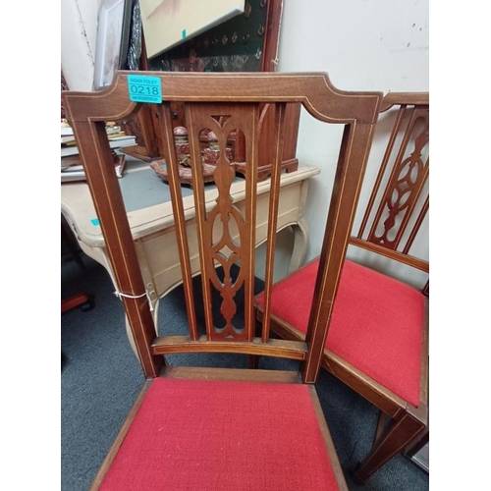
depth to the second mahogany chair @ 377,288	82.4 cm
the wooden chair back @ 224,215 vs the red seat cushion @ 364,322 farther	The red seat cushion
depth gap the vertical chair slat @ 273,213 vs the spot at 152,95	7.8 cm
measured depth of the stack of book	90.9 cm
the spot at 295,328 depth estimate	73.6 cm
